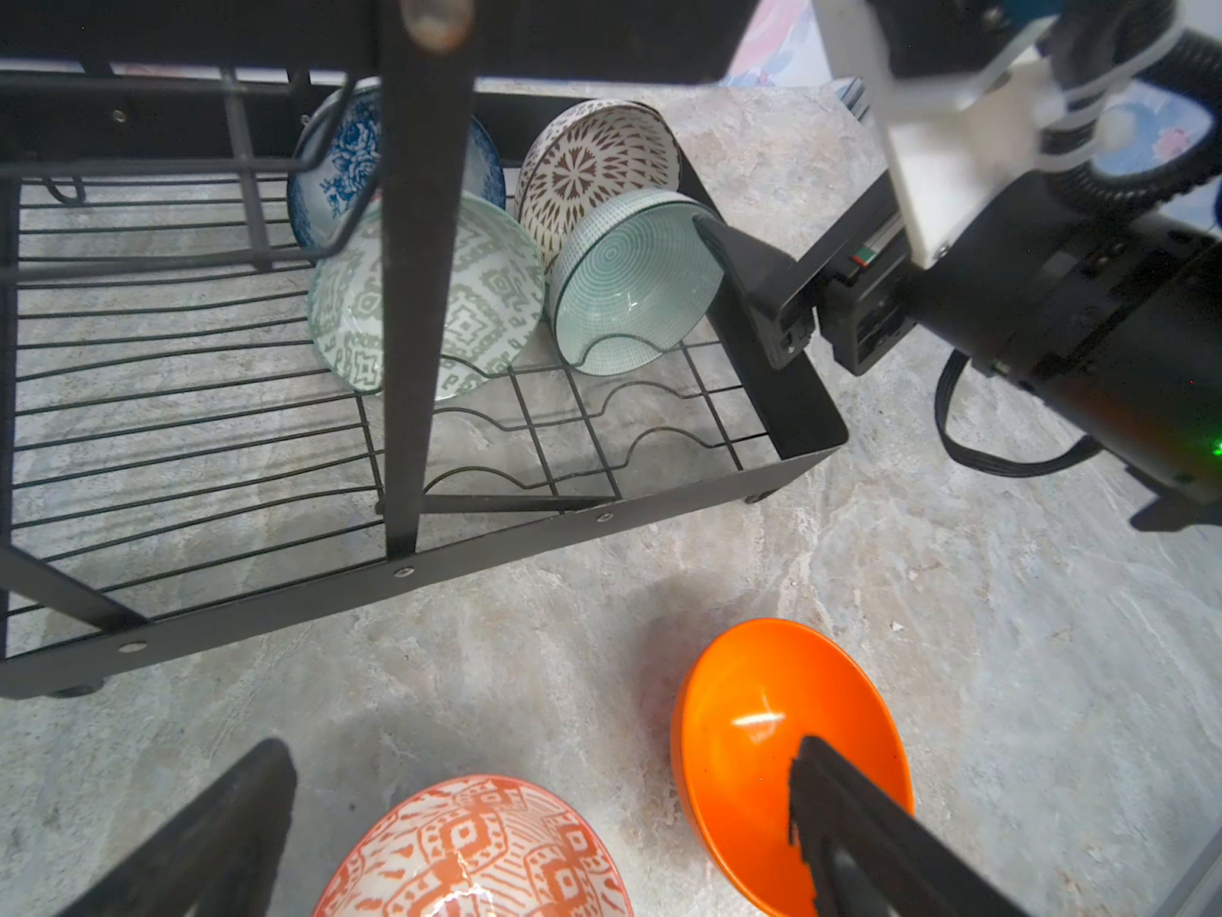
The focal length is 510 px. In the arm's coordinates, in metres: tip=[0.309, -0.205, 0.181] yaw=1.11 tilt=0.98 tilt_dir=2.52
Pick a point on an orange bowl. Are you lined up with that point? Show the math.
Orange bowl: pixel (776, 685)
Spot straight below the gripper: (453, 769)
Offset right in the image ≈ 0.153 m
Offset up in the image ≈ 0.033 m
Image right, in the arm's axes = (cos(yaw), sin(yaw)) = (cos(1.11), sin(1.11)) = (0.445, 0.896)
Image up, in the arm's axes = (-sin(yaw), cos(yaw)) = (-0.896, 0.445)
Move = offset right · image right + offset up · image up = 0.153 · (0.445, 0.896) + 0.033 · (-0.896, 0.445) = (0.039, 0.152) m
Target = tip + move = (0.309, -0.205) + (0.039, 0.152) = (0.348, -0.053) m
Length of the move = √(0.039² + 0.152²) = 0.157 m
Lined up (within 0.02 m)? 0.157 ≥ 0.02, so no
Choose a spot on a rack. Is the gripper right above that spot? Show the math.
Rack: pixel (150, 494)
Spot straight below the gripper: (453, 769)
Offset right in the image ≈ -0.159 m
Offset up in the image ≈ 0.113 m
Image right, in the arm's axes = (cos(yaw), sin(yaw)) = (cos(1.11), sin(1.11)) = (0.445, 0.896)
Image up, in the arm's axes = (-sin(yaw), cos(yaw)) = (-0.896, 0.445)
Move = offset right · image right + offset up · image up = -0.159 · (0.445, 0.896) + 0.113 · (-0.896, 0.445) = (-0.172, -0.092) m
Target = tip + move = (0.309, -0.205) + (-0.172, -0.092) = (0.137, -0.297) m
Length of the move = √((-0.172)² + (-0.092)²) = 0.195 m
Lined up (within 0.02 m)? 0.195 ≥ 0.02, so no
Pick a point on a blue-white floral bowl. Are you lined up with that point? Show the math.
Blue-white floral bowl: pixel (322, 192)
Spot straight below the gripper: (453, 769)
Offset right in the image ≈ -0.100 m
Offset up in the image ≈ 0.271 m
Image right, in the arm's axes = (cos(yaw), sin(yaw)) = (cos(1.11), sin(1.11)) = (0.445, 0.896)
Image up, in the arm's axes = (-sin(yaw), cos(yaw)) = (-0.896, 0.445)
Move = offset right · image right + offset up · image up = -0.100 · (0.445, 0.896) + 0.271 · (-0.896, 0.445) = (-0.287, 0.031) m
Target = tip + move = (0.309, -0.205) + (-0.287, 0.031) = (0.022, -0.174) m
Length of the move = √((-0.287)² + 0.031²) = 0.289 m
Lined up (within 0.02 m)? 0.289 ≥ 0.02, so no
